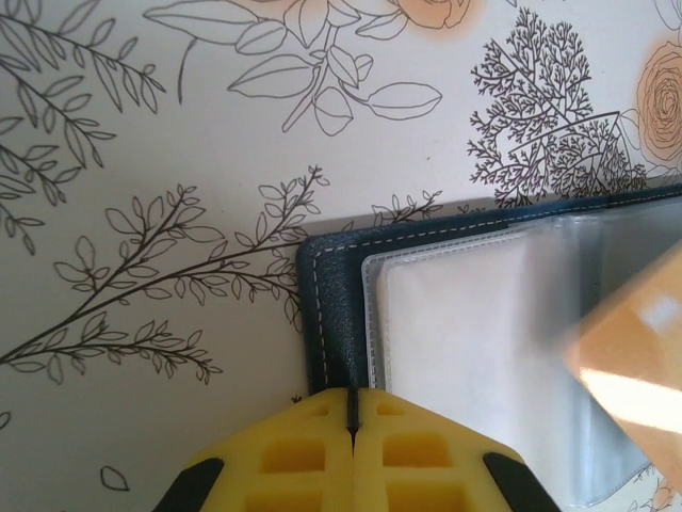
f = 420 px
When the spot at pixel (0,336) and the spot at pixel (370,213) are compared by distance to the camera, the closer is the spot at pixel (0,336).
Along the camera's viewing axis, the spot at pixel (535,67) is 11.3 centimetres out.
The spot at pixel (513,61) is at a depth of 10.9 centimetres.
